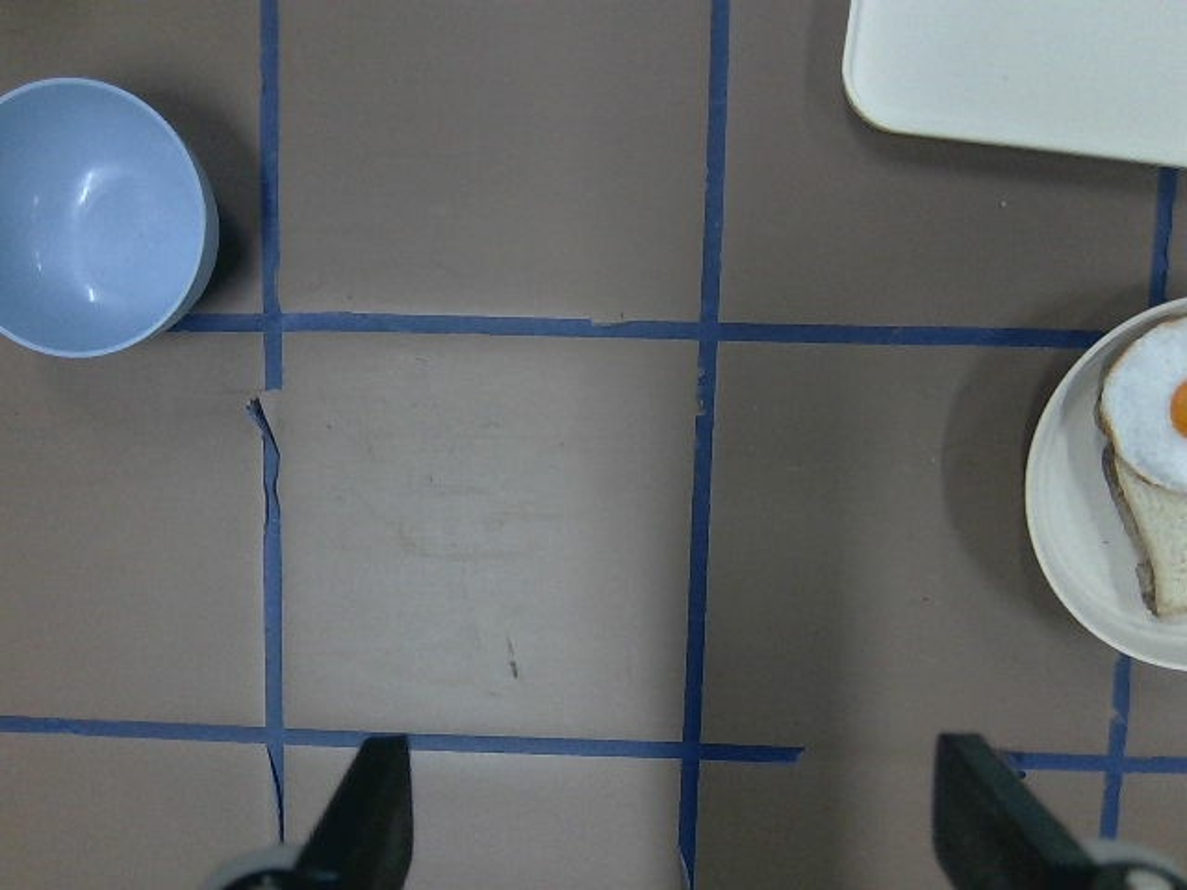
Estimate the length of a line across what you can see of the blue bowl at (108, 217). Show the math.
True size ≈ 12.9 cm
Edge pixels: (109, 86), (109, 353)
Apparent size = 353 - 86 = 267 px
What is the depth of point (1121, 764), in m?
0.486
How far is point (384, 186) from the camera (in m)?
0.465
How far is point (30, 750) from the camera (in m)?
0.499
